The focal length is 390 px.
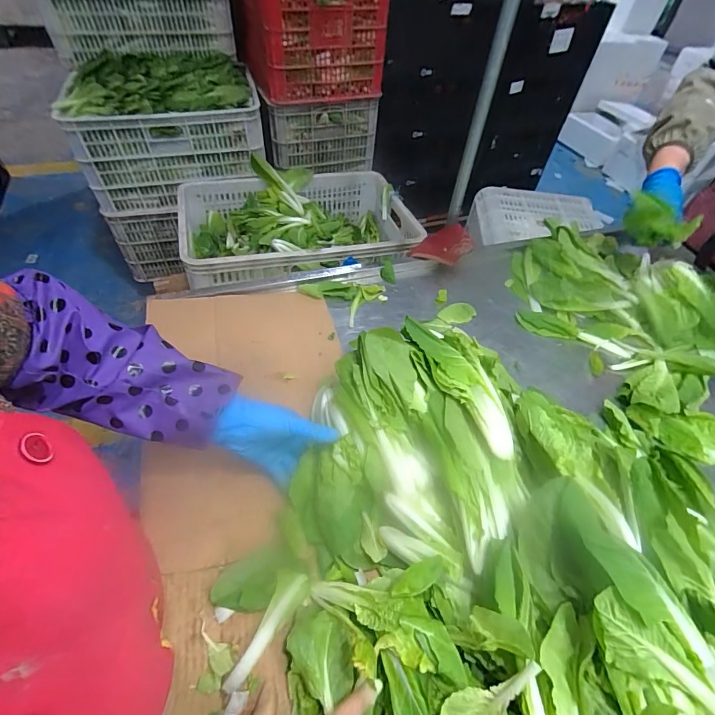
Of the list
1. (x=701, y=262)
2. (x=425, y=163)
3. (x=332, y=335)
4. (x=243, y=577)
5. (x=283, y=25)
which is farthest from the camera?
(x=425, y=163)

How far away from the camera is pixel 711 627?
30.5 cm

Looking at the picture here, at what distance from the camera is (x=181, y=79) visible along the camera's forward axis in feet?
3.919

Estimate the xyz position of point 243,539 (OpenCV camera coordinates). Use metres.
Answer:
(-0.131, 0.208, 0.451)

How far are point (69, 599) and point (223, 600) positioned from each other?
0.234 metres

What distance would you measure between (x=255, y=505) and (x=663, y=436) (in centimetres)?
56.9

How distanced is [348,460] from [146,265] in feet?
4.587

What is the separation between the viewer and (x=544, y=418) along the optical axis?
435 millimetres

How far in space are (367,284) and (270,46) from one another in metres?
0.871

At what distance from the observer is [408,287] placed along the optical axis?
0.738 m

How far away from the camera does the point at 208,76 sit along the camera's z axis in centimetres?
120.7

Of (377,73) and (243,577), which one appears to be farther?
(377,73)

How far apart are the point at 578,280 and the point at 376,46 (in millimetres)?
1004

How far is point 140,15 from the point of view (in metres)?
1.193

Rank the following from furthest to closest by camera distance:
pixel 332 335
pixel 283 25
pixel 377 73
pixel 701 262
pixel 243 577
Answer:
pixel 377 73 > pixel 283 25 > pixel 701 262 > pixel 332 335 > pixel 243 577

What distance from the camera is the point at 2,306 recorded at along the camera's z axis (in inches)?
11.73

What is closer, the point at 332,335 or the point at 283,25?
the point at 332,335

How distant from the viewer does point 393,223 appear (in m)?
1.161

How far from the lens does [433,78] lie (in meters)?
1.461

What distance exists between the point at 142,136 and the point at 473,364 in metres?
1.211

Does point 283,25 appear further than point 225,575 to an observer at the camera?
Yes

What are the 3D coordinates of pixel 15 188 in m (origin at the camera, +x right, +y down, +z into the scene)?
(-1.611, -0.795, 1.854)

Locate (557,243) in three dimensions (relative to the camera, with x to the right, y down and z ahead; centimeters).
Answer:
(39.1, -22.2, 76.9)
